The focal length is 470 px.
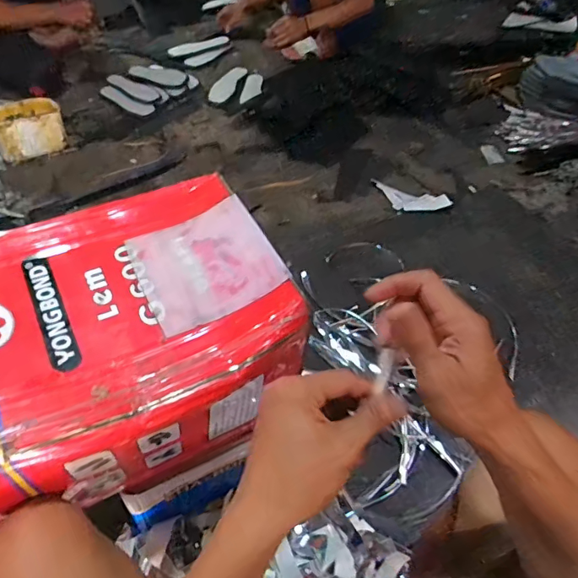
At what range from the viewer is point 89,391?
1.282 ft

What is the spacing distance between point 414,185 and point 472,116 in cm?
35.6

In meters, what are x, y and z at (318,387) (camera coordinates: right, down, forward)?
(0.020, 0.069, 0.323)

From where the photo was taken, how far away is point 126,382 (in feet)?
1.325

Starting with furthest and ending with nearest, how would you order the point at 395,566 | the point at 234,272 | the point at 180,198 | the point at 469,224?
the point at 469,224
the point at 395,566
the point at 180,198
the point at 234,272

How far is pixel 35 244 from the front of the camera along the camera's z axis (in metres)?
0.476

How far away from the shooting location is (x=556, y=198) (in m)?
1.248

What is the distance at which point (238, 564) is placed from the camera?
290 millimetres

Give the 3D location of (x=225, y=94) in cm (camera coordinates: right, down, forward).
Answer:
(-22.5, -67.6, 163.4)

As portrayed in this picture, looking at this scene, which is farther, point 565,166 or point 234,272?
point 565,166

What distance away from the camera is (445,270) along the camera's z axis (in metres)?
1.219

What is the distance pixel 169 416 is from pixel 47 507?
0.462ft

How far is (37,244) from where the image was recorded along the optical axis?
0.478 meters

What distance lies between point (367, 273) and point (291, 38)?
1045 mm

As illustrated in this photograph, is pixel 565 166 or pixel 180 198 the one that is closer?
pixel 180 198

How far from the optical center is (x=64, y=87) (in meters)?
1.729

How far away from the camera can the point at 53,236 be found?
487 millimetres

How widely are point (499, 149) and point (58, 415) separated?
4.775 feet

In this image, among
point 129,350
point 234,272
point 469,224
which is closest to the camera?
point 129,350

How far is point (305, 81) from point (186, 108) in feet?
1.352

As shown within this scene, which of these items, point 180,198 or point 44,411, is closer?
point 44,411

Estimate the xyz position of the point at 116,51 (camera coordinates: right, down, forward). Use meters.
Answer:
(-0.720, -0.983, 1.910)

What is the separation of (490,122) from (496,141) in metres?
0.061
